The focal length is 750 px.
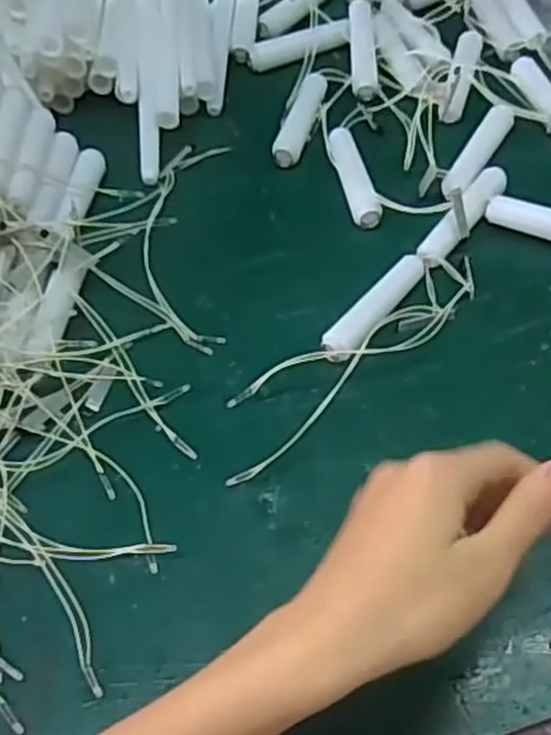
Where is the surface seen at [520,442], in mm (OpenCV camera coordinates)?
(140, 43, 416)

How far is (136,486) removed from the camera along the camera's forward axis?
1.389 feet

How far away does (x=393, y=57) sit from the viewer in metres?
0.611

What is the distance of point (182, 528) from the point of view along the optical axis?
1.319ft

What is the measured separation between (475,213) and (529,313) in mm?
82

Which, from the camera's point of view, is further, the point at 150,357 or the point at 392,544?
the point at 150,357

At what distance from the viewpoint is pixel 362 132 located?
0.578 metres

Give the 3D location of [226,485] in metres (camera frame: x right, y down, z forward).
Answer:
(-0.027, 0.066, 0.415)

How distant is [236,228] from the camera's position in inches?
21.22

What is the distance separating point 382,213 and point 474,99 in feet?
0.468

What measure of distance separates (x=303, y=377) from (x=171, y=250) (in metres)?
0.141

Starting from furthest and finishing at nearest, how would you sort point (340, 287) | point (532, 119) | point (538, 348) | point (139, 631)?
point (532, 119) > point (340, 287) > point (538, 348) > point (139, 631)

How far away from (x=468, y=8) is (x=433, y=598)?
0.545 m

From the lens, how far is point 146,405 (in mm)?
455

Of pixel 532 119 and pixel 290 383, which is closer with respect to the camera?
pixel 290 383

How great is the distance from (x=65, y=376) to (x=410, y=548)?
275mm

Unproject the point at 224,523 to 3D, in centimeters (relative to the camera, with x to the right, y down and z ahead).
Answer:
(-2.7, 8.5, 40.3)

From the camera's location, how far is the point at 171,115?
584 millimetres

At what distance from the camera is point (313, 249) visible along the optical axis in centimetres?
51.9

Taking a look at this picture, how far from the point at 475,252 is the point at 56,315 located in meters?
0.272

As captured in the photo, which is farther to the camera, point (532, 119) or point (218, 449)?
point (532, 119)

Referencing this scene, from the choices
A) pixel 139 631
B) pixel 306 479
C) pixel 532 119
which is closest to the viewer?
pixel 139 631

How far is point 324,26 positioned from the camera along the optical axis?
64.2 centimetres
